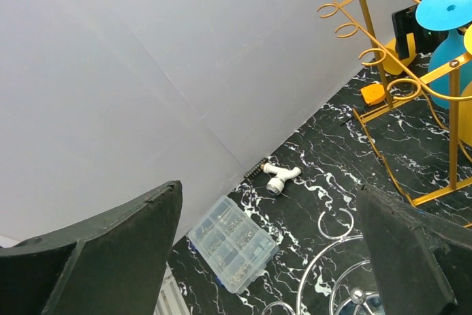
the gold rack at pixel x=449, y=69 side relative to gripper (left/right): right
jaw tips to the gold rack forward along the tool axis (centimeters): 19
